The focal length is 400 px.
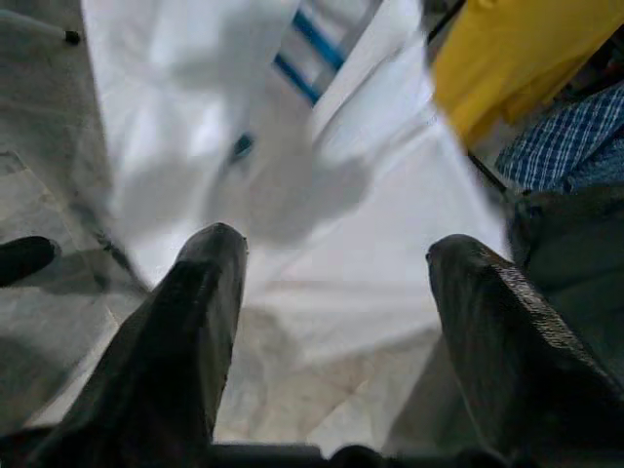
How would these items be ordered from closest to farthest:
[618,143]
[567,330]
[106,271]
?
[567,330]
[618,143]
[106,271]

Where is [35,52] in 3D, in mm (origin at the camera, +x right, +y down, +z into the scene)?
(-584, -376, 839)

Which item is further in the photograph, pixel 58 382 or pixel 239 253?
pixel 58 382

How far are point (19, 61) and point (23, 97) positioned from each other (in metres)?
0.090

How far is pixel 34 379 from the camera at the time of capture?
0.619 metres

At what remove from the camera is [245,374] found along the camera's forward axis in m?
0.748

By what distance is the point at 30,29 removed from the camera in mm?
815

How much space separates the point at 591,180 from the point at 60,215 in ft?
3.011

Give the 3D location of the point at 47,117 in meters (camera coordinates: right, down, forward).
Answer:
(-0.531, -0.225, 0.795)

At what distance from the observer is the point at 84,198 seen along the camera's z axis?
2.452 ft

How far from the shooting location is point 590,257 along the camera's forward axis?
859 millimetres

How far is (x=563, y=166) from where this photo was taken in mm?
581

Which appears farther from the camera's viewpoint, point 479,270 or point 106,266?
point 106,266

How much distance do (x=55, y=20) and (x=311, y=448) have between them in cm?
110.4

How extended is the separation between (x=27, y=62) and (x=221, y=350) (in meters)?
1.015

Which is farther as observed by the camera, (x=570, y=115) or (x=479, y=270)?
(x=570, y=115)

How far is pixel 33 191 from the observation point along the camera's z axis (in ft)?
2.364

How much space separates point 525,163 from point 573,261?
0.416m

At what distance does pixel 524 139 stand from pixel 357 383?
1.826ft

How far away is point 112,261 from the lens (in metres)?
0.722

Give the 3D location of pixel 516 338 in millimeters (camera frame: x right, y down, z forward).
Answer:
(34, 18, 65)

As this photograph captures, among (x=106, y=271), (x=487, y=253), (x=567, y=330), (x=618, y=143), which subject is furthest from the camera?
(x=106, y=271)

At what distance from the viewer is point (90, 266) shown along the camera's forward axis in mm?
706
